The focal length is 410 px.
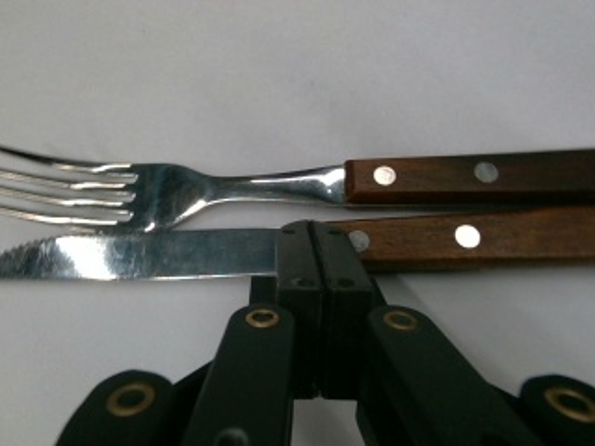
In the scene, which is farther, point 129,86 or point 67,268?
point 129,86

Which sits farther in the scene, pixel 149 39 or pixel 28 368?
pixel 149 39

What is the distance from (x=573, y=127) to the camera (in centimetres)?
12.4

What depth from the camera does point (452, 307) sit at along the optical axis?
3.76 inches

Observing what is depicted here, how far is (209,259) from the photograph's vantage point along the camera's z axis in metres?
0.10

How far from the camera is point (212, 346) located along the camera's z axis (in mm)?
91

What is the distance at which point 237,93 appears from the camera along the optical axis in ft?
0.44

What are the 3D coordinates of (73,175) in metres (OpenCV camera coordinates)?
(-0.072, -0.015, 0.125)

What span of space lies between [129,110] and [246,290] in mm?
80

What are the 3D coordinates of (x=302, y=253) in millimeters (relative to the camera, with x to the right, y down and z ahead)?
(1, 6, 83)

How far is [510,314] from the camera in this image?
0.10m

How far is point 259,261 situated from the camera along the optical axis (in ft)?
0.31

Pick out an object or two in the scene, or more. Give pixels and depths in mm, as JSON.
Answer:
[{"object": "knife", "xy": [153, 255], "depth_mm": 95}, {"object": "fork", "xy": [181, 190], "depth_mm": 106}]

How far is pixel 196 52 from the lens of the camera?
14.0 cm

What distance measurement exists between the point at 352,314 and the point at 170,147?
0.09m

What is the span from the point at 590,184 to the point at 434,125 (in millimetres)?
46

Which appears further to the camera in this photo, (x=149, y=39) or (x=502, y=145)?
(x=149, y=39)

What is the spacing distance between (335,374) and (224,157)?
0.249ft
